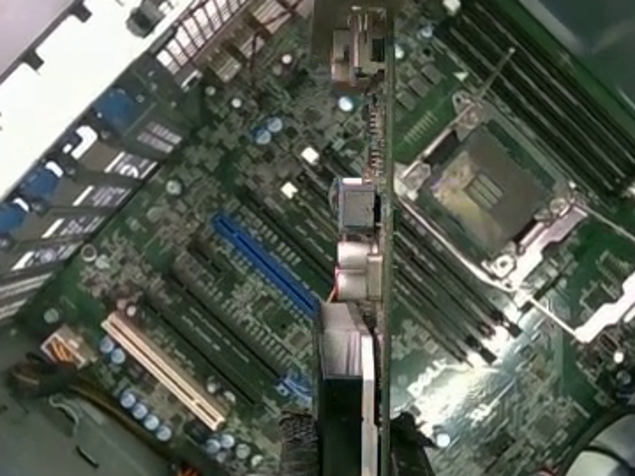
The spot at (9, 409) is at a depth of 32 centimetres.
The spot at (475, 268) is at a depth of 40 centimetres.
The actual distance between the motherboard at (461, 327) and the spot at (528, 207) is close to 8 centimetres.
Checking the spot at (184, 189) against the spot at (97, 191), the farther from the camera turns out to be the spot at (184, 189).
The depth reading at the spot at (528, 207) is 40 centimetres.
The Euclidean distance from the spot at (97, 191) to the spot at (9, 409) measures 11 centimetres.
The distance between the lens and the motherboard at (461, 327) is 40 centimetres.
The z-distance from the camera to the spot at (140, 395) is 39 centimetres.
